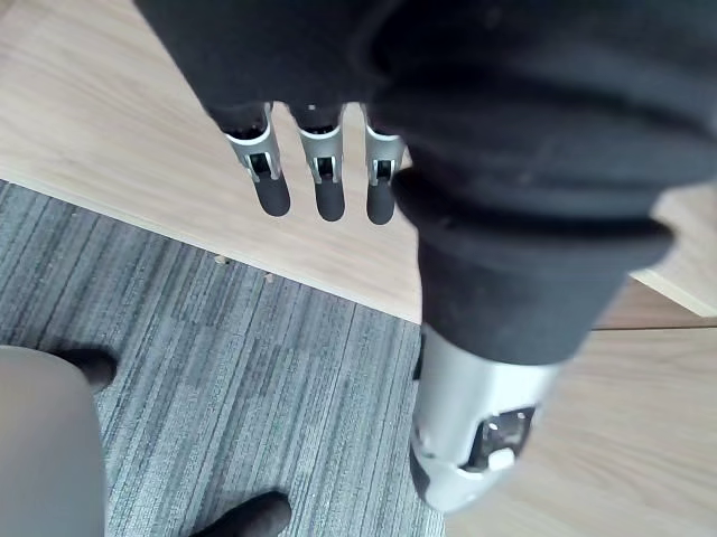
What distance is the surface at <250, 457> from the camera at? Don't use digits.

Five hundred forty-two millimetres.

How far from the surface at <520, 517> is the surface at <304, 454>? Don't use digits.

Three hundred forty-two millimetres.

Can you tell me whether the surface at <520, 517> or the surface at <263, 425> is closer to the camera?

The surface at <520, 517>.

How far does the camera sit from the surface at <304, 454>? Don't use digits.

Five hundred seventy-seven millimetres.

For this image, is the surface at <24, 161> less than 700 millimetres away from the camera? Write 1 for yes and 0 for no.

1

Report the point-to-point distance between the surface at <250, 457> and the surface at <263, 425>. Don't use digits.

Forty-nine millimetres.

